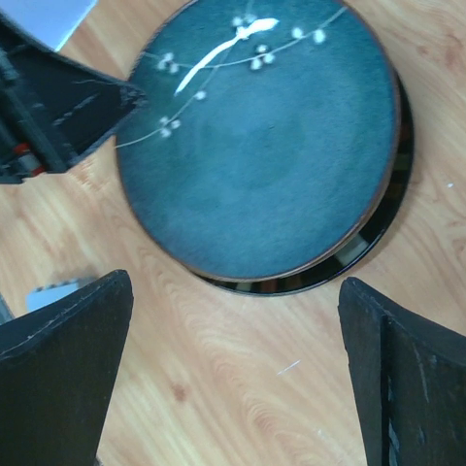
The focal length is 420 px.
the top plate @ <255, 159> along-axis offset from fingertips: 6 in
